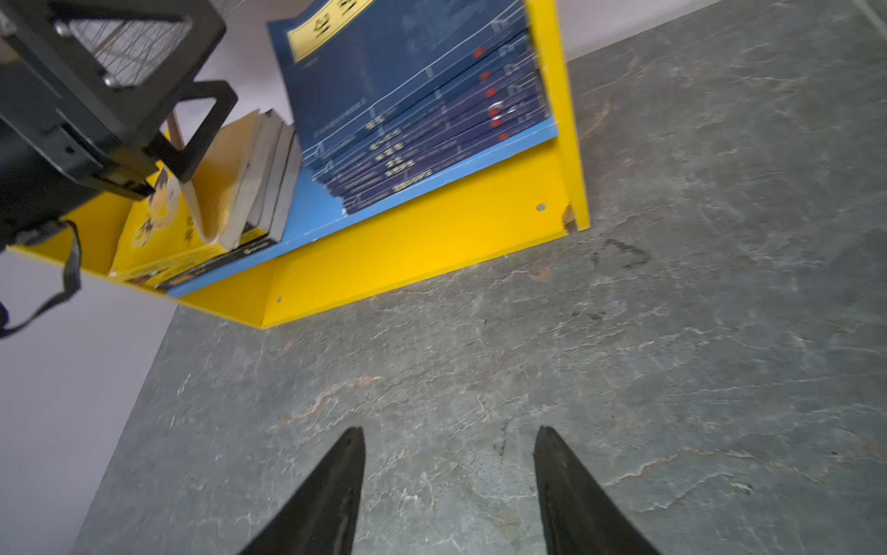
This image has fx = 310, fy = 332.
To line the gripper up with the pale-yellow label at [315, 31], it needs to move 10 centimetres to the left.
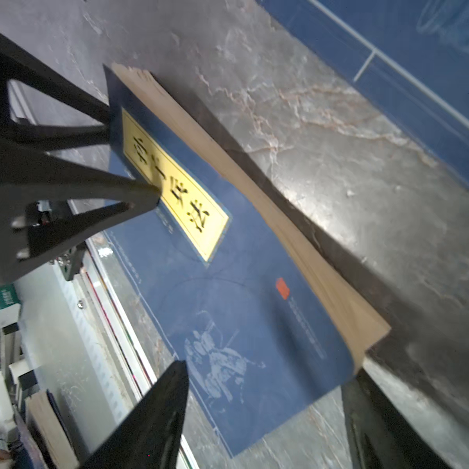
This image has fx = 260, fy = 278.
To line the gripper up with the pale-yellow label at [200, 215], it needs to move 3 centimetres to the left.
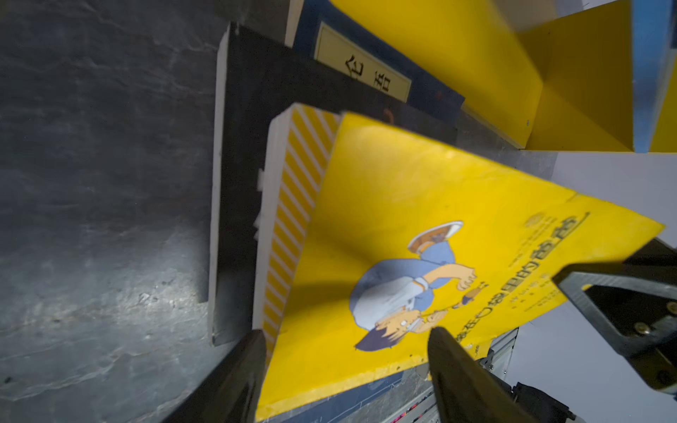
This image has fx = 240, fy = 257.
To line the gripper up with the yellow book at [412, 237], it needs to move 3 centimetres to the right.
